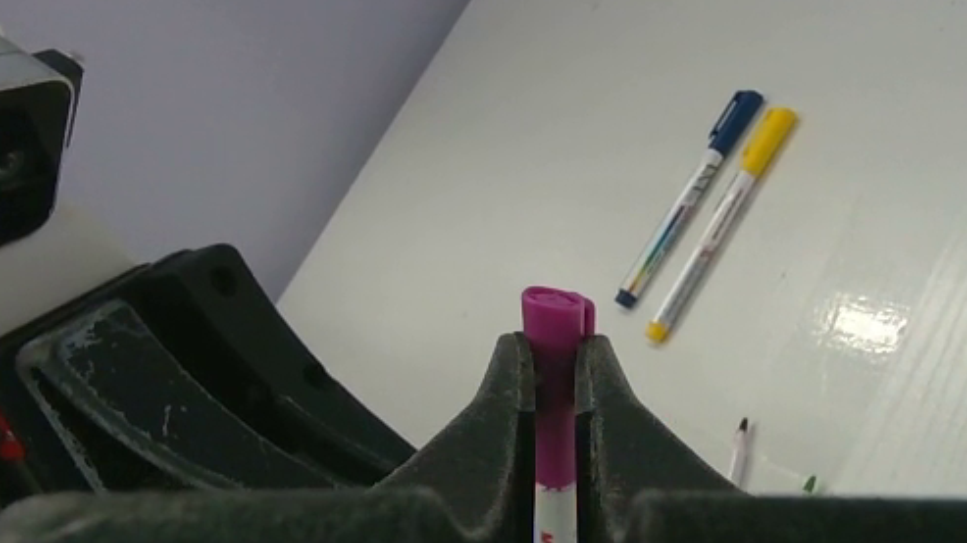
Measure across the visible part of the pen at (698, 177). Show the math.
Actual size: about 13.9 cm
Edges: (620, 302), (754, 90)
Size in pixels = sqrt((754 - 620)^2 + (302 - 90)^2) = 251 px
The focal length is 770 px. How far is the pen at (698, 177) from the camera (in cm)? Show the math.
Distance = focal length * actual size / size in pixels = 770 * 13.9 / 251 = 42.6 cm
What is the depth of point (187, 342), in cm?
17.5
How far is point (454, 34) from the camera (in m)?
0.786
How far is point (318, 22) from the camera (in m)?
0.751
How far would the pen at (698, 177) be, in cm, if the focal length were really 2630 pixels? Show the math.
Distance = focal length * actual size / size in pixels = 2630 * 13.9 / 251 = 145.6 cm
